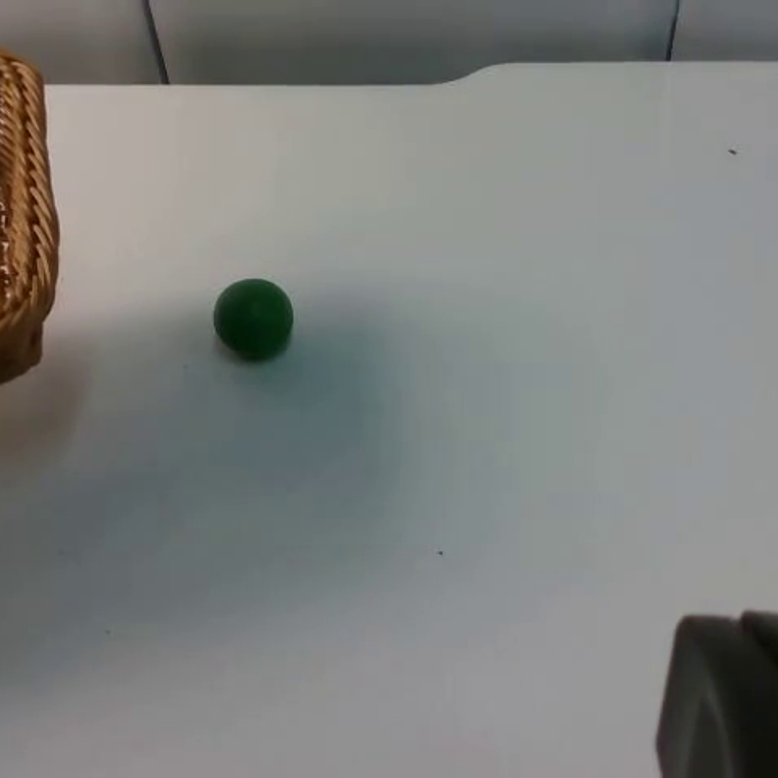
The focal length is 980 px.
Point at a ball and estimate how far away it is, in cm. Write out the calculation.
Position in the image: (253, 318)
Edges: (253, 279), (253, 362)
Span in pixels = 362 - 279 = 83 px
Real span: about 4.6 cm
Depth = focal length * real span / span in pixels = 980 * 4.6 / 83 = 54.3 cm
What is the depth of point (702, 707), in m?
0.106
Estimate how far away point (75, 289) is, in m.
0.611
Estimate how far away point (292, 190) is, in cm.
66.2
